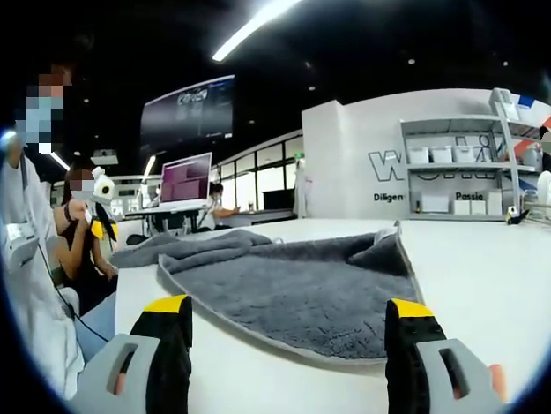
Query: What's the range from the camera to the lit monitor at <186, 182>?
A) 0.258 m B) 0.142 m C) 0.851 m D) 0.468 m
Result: C
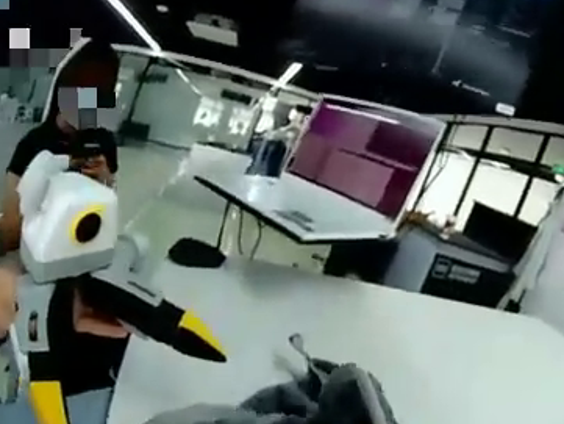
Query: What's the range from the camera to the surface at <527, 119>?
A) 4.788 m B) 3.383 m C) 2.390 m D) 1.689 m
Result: B
